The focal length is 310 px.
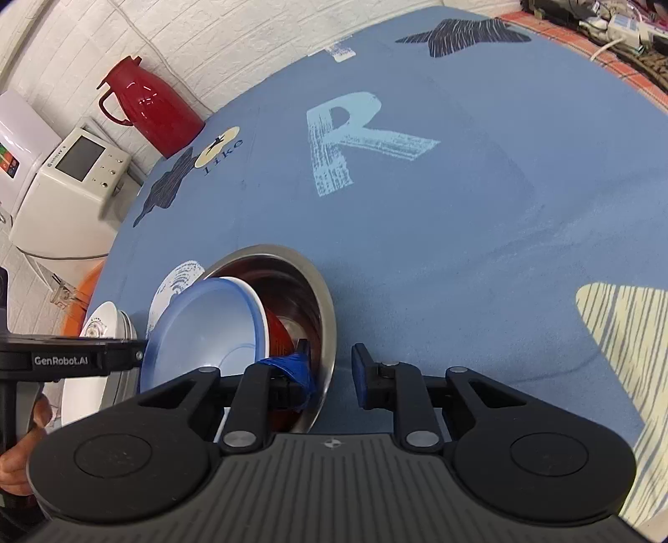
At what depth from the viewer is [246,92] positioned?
667mm

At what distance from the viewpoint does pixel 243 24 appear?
53.8cm

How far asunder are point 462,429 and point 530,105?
28.2 centimetres

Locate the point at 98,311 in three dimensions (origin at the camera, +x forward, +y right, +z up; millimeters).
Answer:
(304, -293, -48)

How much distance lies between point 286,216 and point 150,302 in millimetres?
204

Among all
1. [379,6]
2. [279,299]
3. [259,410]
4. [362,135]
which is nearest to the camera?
[259,410]

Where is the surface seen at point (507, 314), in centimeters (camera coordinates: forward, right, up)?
(14.7, 9.2, -2.2)

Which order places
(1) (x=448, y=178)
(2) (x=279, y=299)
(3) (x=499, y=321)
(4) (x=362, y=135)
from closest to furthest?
(3) (x=499, y=321) < (2) (x=279, y=299) < (1) (x=448, y=178) < (4) (x=362, y=135)

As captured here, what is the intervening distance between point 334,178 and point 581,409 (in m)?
0.258

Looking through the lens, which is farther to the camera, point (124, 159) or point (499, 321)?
point (124, 159)

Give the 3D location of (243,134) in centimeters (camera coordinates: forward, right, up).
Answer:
(47.0, -15.1, 23.0)

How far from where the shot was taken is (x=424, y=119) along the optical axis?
0.265 metres

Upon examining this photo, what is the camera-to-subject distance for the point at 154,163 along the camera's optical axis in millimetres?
795

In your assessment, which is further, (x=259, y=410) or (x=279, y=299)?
(x=279, y=299)

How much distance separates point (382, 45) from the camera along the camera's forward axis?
44.4 centimetres

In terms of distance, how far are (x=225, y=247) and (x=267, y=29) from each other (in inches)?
23.86

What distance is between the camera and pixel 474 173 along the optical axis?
20.5 cm

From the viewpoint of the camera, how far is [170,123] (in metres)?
0.611

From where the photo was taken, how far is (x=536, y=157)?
184 mm

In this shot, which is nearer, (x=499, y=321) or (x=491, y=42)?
(x=499, y=321)

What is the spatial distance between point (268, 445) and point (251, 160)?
394mm

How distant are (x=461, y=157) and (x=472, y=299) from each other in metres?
0.122

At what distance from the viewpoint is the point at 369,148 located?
0.278 meters
